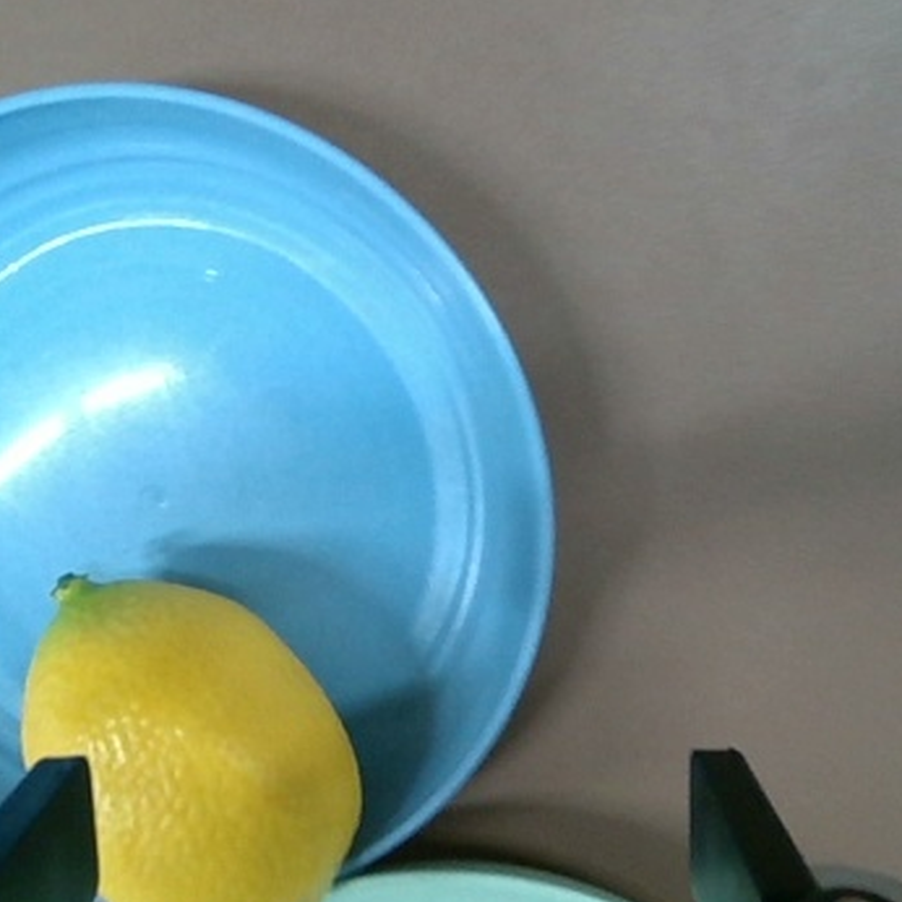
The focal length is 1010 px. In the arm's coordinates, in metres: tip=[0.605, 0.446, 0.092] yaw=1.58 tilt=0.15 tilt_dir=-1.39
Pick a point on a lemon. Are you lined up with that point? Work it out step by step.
Lemon: pixel (228, 788)
Spot straight below the gripper: (460, 608)
Offset right in the picture ~ -0.041 m
Offset up in the picture ~ -0.025 m
Picture right, in the arm's axes = (cos(yaw), sin(yaw)) = (cos(1.58), sin(1.58)) = (-0.009, 1.000)
Picture up, in the arm's axes = (-sin(yaw), cos(yaw)) = (-1.000, -0.009)
Move = offset right * picture right + offset up * picture up = -0.041 * (-0.009, 1.000) + (-0.025) * (-1.000, -0.009) = (0.025, -0.041) m
Target = tip + move = (0.605, 0.446) + (0.025, -0.041) = (0.630, 0.405) m
Distance to move = sqrt(0.025**2 + (-0.041)**2) = 0.048 m
Lined up (within 0.02 m)? 0.048 >= 0.02, so no
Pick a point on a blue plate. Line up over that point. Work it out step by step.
Blue plate: pixel (118, 332)
Spot straight below the gripper: (460, 608)
Offset right in the picture ~ -0.084 m
Offset up in the picture ~ 0.064 m
Picture right, in the arm's axes = (cos(yaw), sin(yaw)) = (cos(1.58), sin(1.58)) = (-0.009, 1.000)
Picture up, in the arm's axes = (-sin(yaw), cos(yaw)) = (-1.000, -0.009)
Move = offset right * picture right + offset up * picture up = -0.084 * (-0.009, 1.000) + 0.064 * (-1.000, -0.009) = (-0.063, -0.085) m
Target = tip + move = (0.605, 0.446) + (-0.063, -0.085) = (0.542, 0.361) m
Distance to move = sqrt((-0.063)**2 + (-0.085)**2) = 0.106 m
Lined up already (within 0.02 m)? 0.106 >= 0.02, so no
